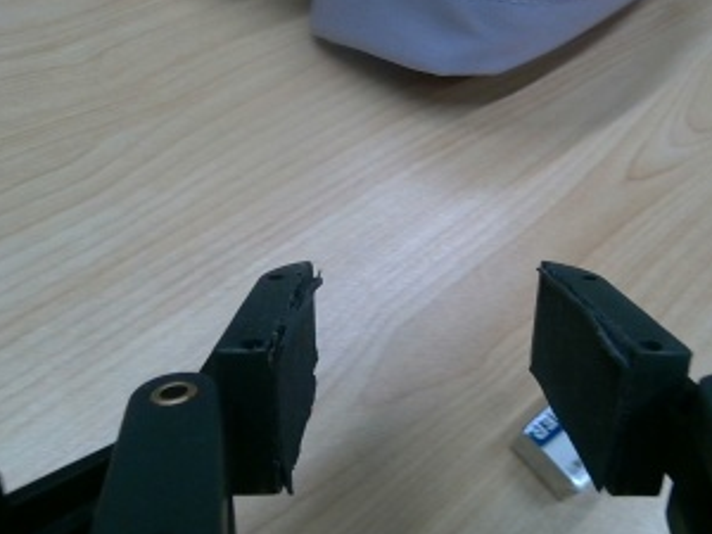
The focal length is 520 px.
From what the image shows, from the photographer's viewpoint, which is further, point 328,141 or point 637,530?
point 328,141

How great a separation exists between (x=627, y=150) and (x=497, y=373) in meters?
0.112

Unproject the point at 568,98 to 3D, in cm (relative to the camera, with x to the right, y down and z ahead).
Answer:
(8.7, -6.9, 20.9)

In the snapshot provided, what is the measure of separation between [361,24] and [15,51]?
13.9cm

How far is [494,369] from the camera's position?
139 millimetres

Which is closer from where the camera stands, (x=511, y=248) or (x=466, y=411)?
(x=466, y=411)

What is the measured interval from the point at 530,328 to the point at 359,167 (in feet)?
0.261

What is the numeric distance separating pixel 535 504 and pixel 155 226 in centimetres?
13.2

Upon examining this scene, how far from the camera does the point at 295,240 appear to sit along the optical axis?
0.529ft

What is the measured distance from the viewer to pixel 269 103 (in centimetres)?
19.8

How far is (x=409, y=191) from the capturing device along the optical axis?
0.575 feet

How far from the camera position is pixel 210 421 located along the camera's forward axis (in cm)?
6.3

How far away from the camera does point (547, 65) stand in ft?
0.725

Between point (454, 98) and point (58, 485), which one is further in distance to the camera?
point (454, 98)

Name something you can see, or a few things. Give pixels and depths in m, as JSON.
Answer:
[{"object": "eraser", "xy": [556, 449], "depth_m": 0.117}]

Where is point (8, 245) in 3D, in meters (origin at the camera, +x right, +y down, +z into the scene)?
(-0.102, -0.006, 0.155)

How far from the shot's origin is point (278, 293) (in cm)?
8.9

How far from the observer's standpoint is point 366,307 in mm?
148
